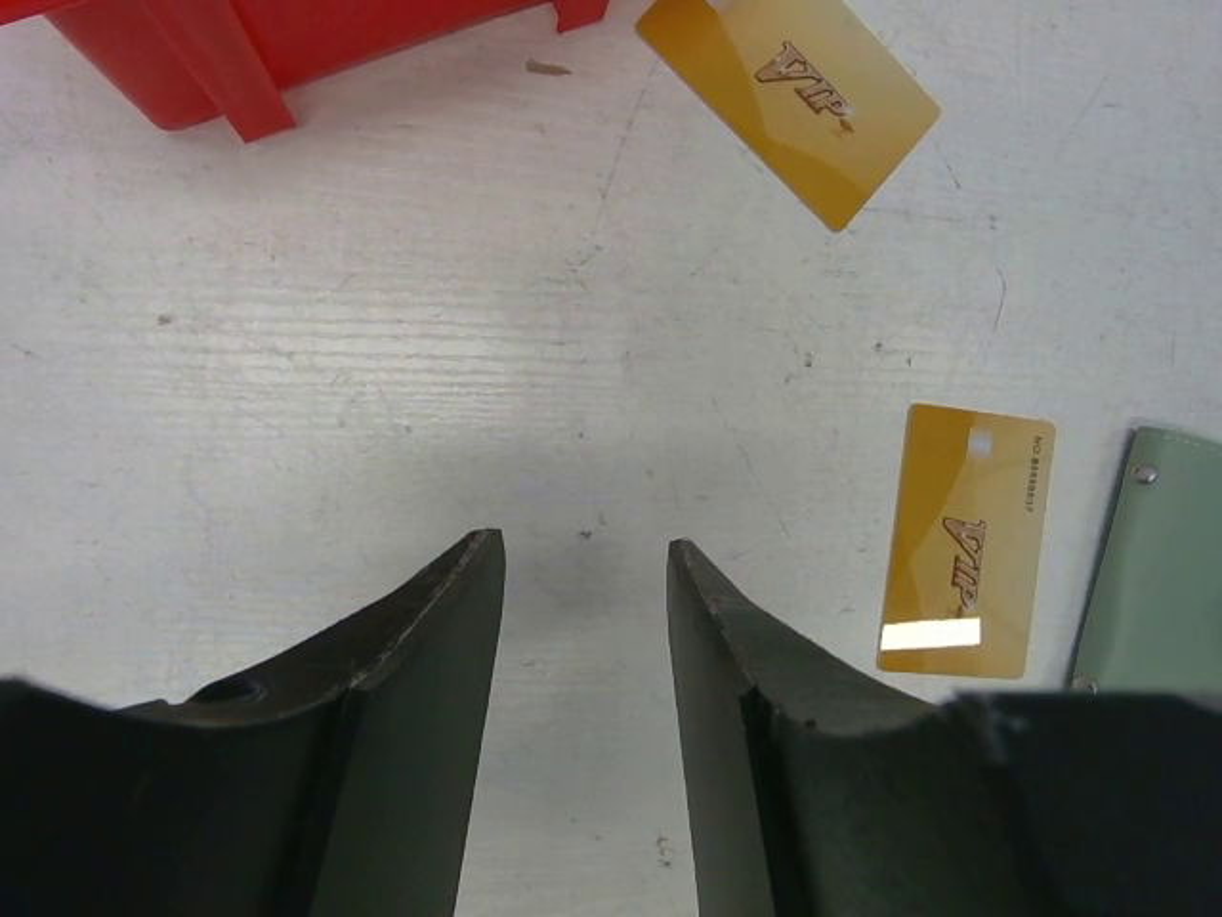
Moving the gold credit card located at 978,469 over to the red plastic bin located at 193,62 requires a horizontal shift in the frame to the left.
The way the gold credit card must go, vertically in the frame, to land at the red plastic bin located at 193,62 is up.
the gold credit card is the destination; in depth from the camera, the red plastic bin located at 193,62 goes farther
